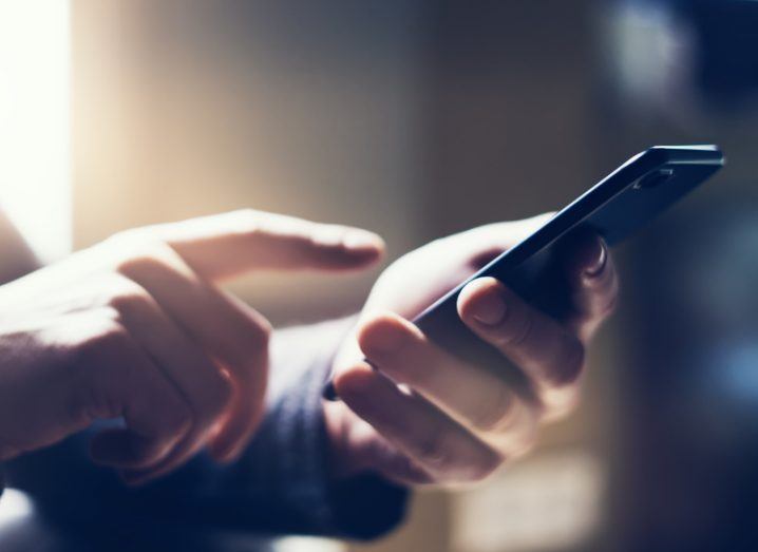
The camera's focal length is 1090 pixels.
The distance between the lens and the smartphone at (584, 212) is thirty-one centimetres.
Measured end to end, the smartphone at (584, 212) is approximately fourteen centimetres.
